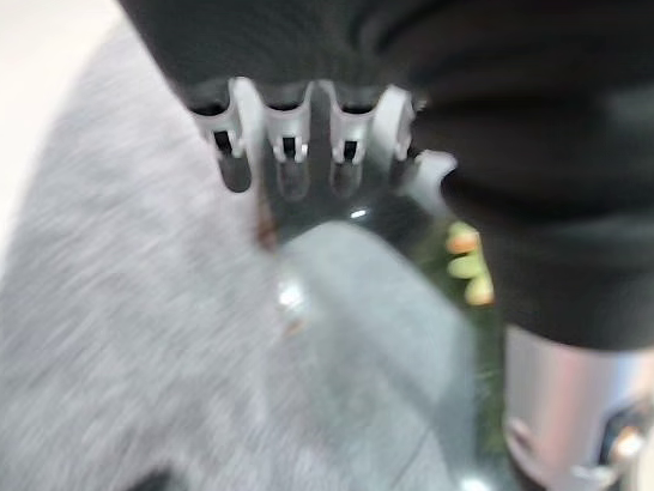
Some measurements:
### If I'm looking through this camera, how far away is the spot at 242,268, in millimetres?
709 millimetres.

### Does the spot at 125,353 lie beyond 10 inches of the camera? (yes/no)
Yes.

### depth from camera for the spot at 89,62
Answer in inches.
32.4 inches.

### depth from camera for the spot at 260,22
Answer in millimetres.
77 millimetres.

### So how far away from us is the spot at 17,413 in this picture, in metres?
0.505 metres.

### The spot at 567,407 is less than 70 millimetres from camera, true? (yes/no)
No.

